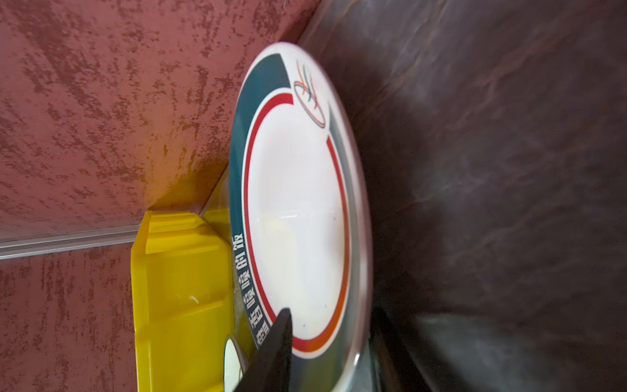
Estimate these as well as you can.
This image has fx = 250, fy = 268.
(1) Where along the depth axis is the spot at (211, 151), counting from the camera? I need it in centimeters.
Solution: 34.0cm
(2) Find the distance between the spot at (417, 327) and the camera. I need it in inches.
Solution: 3.4in
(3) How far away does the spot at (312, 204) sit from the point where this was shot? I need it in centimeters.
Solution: 13.4cm
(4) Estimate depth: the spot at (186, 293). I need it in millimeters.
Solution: 298mm
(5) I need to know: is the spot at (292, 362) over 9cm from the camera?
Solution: Yep
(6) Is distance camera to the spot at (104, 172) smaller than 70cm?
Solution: Yep
